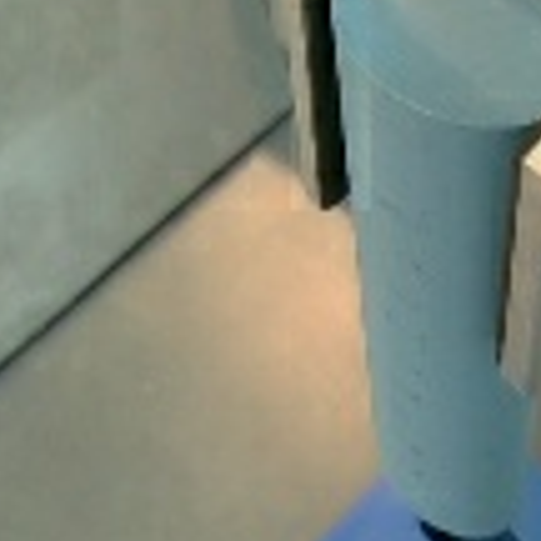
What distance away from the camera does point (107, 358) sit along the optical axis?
1.643ft

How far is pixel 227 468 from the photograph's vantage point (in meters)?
0.442

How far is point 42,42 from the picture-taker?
527 mm

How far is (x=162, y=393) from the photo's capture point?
0.479 metres

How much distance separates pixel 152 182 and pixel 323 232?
0.120 meters

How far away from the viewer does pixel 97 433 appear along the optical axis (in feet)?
1.546

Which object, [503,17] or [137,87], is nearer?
[503,17]

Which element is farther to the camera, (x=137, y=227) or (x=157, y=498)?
(x=137, y=227)

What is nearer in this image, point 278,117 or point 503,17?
point 503,17

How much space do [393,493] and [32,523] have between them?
0.208 meters

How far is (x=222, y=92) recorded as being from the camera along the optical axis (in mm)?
585

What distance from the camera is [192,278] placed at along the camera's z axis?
52.6 cm

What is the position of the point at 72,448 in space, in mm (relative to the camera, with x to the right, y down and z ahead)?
(-113, 78, 468)

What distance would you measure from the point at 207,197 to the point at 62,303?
110 millimetres

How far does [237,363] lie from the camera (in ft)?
1.581

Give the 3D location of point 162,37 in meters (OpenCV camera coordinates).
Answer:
(-0.070, -0.116, 0.566)

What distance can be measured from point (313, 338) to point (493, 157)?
370 millimetres

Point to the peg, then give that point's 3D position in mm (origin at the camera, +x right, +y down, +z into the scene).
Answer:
[438, 353], at (30, 11, 140)
